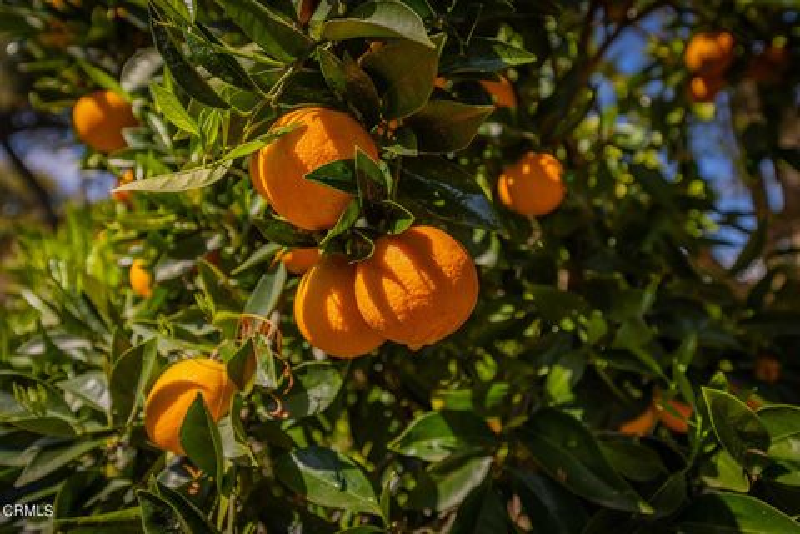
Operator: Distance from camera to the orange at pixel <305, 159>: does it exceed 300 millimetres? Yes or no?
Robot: Yes.
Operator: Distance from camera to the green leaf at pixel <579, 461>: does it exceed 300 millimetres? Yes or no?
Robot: Yes.
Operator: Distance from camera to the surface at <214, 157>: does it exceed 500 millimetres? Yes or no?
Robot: Yes.
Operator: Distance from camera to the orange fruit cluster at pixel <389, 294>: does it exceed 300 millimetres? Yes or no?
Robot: Yes.
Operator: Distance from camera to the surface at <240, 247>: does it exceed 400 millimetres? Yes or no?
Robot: Yes.
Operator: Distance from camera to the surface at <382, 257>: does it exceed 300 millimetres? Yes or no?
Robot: Yes.
